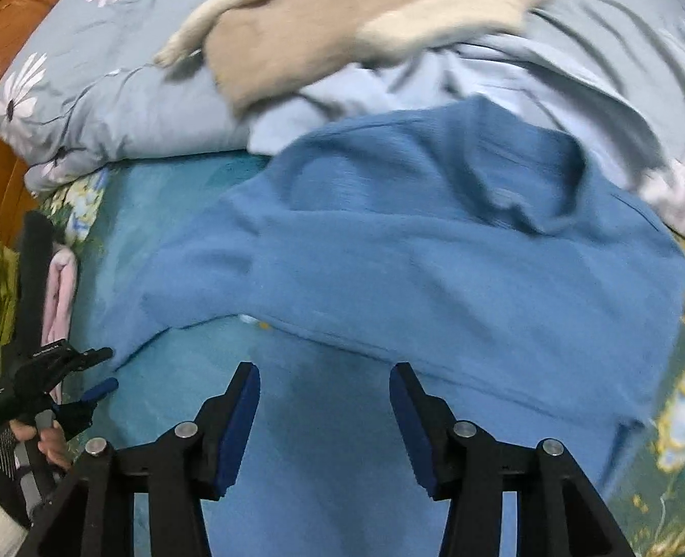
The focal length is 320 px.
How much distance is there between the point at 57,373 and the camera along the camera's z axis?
0.199m

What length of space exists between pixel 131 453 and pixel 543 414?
26.0cm

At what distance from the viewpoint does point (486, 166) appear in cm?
18.4

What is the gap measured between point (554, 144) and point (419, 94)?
103 mm

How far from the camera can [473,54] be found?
6.79 inches

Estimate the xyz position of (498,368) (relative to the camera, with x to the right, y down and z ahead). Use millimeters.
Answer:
(117, 65, 204)

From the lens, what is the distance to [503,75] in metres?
0.179

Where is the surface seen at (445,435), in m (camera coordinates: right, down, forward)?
(0.029, 0.042, 0.075)

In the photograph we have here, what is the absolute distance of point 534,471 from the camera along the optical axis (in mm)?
58

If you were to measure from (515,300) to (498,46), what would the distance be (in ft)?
0.629

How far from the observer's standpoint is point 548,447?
0.062 m

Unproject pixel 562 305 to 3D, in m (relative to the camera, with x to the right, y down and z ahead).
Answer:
(0.171, 0.019, 0.199)

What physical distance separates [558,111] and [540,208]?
0.086m

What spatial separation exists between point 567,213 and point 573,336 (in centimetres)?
9.5

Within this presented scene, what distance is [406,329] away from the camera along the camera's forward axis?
21.8cm

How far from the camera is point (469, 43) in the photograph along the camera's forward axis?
17.2 cm

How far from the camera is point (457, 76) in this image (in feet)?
0.608

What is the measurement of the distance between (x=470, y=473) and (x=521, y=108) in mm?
234
